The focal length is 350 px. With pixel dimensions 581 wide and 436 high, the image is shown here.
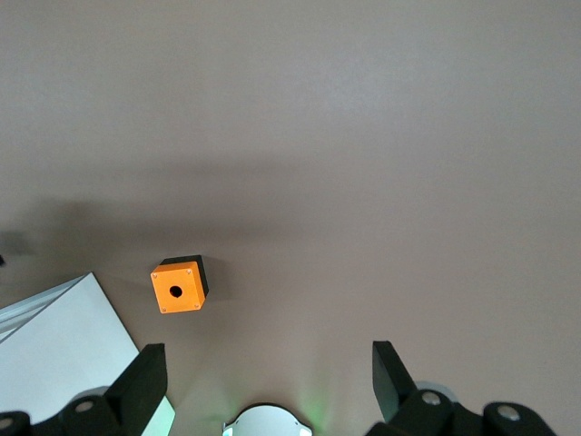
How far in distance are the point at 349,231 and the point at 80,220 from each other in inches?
19.05

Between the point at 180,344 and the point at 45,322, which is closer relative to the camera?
the point at 45,322

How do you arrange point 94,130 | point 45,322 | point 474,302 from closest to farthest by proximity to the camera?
point 45,322 → point 94,130 → point 474,302

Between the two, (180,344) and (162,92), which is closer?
(162,92)

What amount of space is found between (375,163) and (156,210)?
39.0cm

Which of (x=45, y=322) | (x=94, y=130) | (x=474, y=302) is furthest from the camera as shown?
(x=474, y=302)

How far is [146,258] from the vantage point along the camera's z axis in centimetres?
64.8

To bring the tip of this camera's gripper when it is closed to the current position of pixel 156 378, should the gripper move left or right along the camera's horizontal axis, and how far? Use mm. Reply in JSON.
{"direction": "left", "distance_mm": 43}

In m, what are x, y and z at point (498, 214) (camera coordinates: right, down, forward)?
(0.363, -0.008, 0.614)

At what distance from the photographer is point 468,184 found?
1.969 feet

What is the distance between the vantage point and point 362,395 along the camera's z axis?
28.68 inches

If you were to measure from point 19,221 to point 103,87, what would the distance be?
294mm

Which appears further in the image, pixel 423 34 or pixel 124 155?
pixel 124 155

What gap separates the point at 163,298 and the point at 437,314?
1.660ft

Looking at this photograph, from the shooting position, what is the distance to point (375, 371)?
14.1 cm

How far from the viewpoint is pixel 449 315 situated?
2.202 ft

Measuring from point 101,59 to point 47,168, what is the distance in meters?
0.21

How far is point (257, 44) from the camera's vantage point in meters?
0.55

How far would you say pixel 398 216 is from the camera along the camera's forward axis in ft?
2.03

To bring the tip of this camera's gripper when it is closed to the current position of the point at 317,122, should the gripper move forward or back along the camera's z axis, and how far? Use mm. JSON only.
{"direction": "forward", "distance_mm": 412}

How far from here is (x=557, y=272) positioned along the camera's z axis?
25.28 inches

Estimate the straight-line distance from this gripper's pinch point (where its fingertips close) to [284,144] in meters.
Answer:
0.46

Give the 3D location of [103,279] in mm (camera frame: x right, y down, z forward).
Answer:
(-359, 113, 661)

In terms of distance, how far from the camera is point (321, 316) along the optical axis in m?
0.68

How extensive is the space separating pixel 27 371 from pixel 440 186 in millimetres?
670

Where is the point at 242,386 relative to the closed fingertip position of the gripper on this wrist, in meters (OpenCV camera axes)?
(-0.093, 0.288, 0.563)

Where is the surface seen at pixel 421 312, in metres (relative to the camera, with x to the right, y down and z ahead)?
(0.247, 0.179, 0.671)
